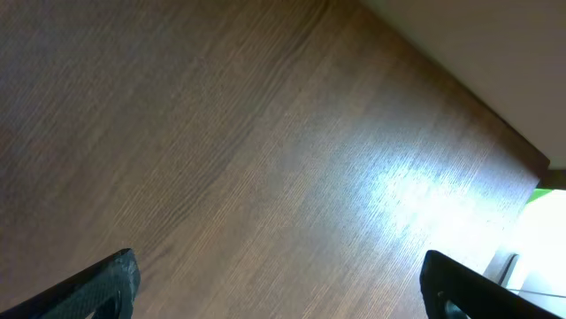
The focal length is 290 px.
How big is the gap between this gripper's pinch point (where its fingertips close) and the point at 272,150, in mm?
254

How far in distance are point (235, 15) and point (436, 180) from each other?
0.329 meters

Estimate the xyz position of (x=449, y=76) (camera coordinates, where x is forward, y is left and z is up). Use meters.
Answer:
(0.379, -0.225, 0.109)

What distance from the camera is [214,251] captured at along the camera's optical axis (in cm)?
33.9

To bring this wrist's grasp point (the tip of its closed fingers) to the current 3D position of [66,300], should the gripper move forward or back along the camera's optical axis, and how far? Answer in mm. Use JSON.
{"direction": "back", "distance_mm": 31}

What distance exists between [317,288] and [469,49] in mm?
339

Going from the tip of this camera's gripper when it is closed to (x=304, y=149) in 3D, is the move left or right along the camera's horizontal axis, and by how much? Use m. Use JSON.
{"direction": "right", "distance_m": 0.030}

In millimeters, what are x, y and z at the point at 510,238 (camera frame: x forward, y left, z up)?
(405, -329, -114)

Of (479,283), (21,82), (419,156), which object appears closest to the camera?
(479,283)

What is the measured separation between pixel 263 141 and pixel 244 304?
0.198 metres

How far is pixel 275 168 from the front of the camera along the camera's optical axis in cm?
34.6

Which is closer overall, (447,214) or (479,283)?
(479,283)

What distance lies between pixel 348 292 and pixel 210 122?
0.899 feet

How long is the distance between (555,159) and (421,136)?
206 millimetres

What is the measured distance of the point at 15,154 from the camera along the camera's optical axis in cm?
30.1

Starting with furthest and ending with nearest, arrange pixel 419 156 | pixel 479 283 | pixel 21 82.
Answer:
pixel 419 156 → pixel 21 82 → pixel 479 283

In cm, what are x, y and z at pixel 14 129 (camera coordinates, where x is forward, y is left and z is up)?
(30.0, 28.1, 3.0)

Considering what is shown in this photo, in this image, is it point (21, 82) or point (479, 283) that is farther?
point (21, 82)

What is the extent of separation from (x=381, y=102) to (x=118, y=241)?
0.355 meters

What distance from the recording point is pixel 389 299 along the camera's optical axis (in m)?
0.378

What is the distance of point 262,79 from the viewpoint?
34.0 centimetres

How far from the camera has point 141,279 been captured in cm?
32.7

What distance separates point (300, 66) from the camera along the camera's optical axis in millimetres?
346

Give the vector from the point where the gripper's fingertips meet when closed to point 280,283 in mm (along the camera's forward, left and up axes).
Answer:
(258, -1, -120)

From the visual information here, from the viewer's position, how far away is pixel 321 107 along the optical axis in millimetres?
353

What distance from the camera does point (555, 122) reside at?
346 millimetres

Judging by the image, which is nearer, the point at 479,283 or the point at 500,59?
the point at 479,283
